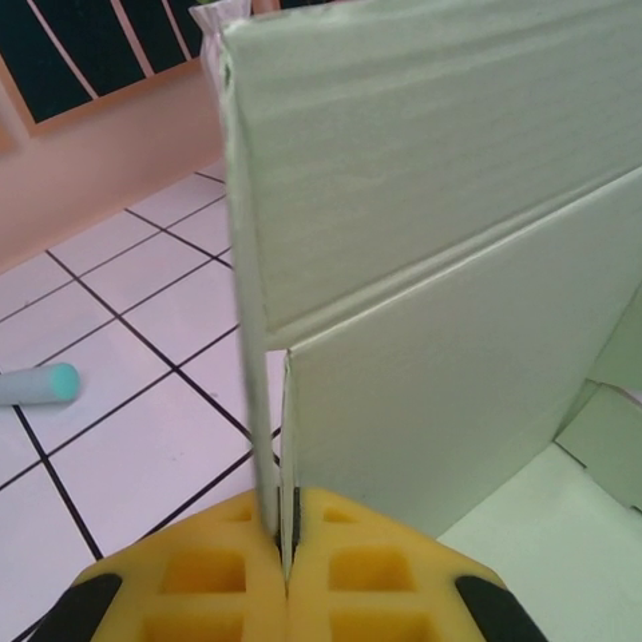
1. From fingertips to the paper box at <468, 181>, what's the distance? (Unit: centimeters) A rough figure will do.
6 centimeters
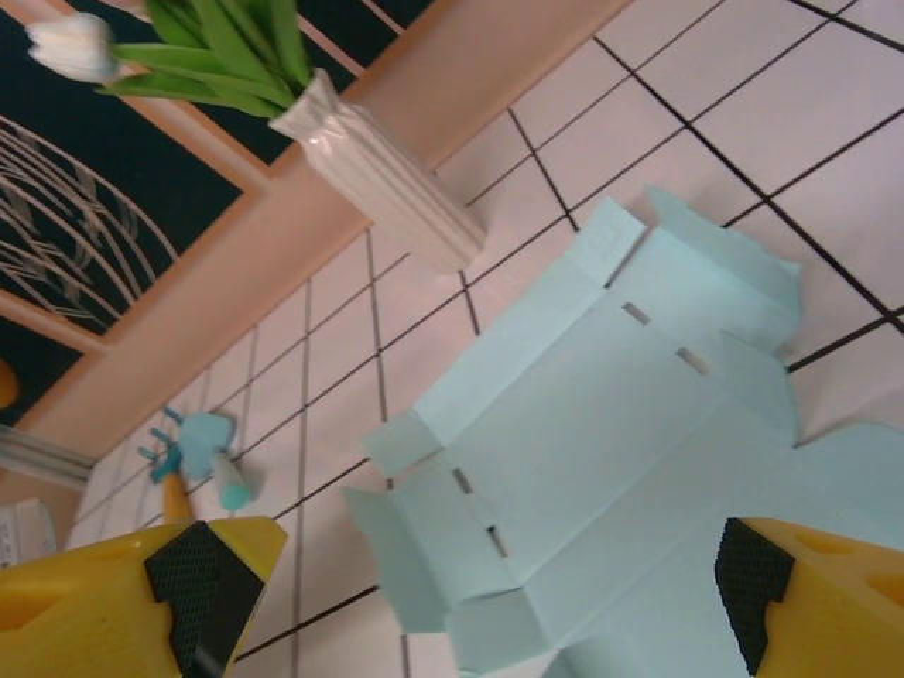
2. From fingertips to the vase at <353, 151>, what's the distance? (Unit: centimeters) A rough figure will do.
34 centimeters
